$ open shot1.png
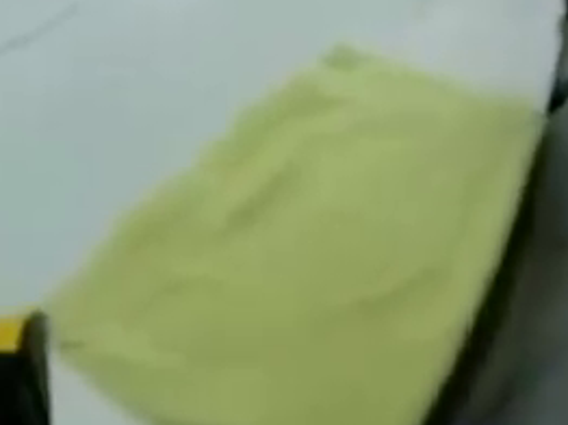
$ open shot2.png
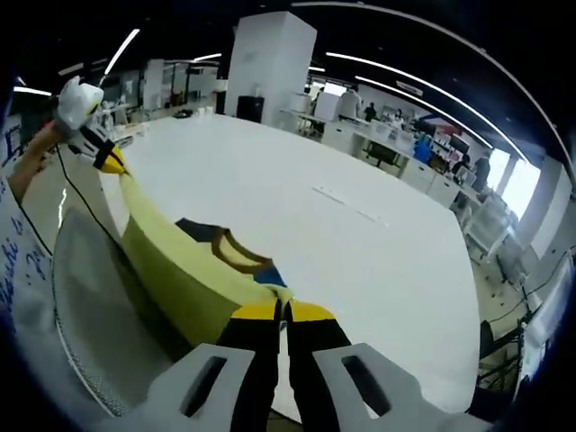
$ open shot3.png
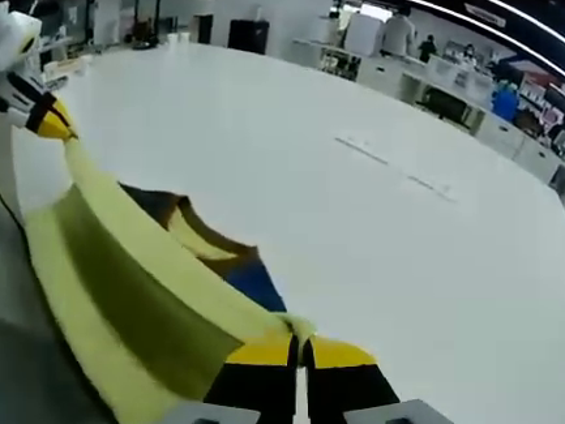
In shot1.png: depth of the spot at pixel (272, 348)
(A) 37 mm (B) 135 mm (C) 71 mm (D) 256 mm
D
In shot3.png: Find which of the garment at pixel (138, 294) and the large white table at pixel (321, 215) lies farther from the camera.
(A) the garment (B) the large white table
B
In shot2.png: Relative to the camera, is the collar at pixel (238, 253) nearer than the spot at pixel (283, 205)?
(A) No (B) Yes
B
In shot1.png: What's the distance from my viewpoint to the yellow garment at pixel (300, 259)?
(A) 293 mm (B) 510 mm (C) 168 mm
A
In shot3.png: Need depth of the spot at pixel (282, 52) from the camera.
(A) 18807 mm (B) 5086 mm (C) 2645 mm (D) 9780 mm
C
